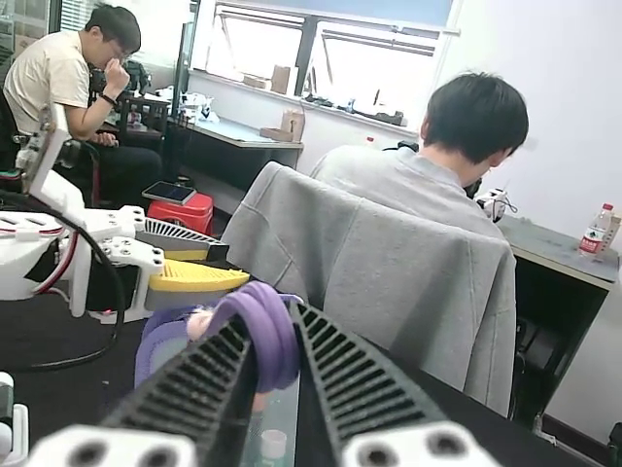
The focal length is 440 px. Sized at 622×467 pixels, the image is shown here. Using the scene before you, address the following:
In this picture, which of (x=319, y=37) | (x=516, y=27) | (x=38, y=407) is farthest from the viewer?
(x=319, y=37)

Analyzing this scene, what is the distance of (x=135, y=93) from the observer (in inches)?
90.38

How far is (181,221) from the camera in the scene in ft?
6.870

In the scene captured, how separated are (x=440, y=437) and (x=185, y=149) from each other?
2.666 m

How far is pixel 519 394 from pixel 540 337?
0.267 m

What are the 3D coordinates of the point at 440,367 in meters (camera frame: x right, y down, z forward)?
(0.256, 0.259, 0.828)

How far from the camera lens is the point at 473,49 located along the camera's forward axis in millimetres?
1970

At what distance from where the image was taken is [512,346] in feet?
2.738

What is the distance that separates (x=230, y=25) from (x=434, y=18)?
134.4 centimetres

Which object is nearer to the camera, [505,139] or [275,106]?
[505,139]

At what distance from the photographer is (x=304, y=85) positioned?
2.539m

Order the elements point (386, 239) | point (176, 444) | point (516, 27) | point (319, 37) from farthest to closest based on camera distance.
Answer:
point (319, 37) > point (516, 27) > point (386, 239) > point (176, 444)

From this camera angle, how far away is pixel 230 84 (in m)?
2.803

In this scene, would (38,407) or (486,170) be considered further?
(486,170)

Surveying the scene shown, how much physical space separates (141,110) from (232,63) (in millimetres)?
757

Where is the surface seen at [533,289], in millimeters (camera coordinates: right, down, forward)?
(924, 242, 1785)

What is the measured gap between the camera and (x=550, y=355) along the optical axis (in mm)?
1783

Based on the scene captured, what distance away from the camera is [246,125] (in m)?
2.756

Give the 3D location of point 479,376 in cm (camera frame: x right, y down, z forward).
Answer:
(33.0, 27.6, 83.3)

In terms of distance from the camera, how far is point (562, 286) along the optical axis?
170.4 centimetres

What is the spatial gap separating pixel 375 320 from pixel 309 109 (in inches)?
73.09

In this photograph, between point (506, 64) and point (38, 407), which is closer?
point (38, 407)

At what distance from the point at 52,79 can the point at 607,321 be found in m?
2.213
